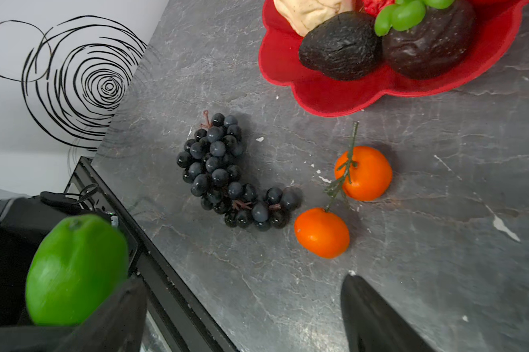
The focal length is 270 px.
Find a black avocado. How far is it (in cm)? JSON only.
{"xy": [339, 49], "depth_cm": 23.7}
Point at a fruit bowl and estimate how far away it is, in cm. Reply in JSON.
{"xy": [328, 97], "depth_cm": 25.1}
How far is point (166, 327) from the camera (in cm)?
31.9
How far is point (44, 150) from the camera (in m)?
0.645
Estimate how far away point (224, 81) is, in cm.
42.0
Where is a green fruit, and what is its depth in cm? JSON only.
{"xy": [79, 268], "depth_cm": 14.1}
